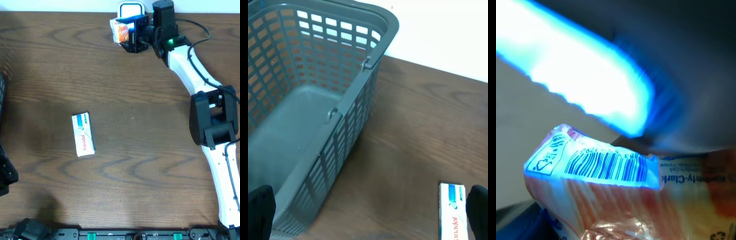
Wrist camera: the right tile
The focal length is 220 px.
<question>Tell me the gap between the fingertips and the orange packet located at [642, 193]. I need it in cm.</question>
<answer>3.2cm.</answer>
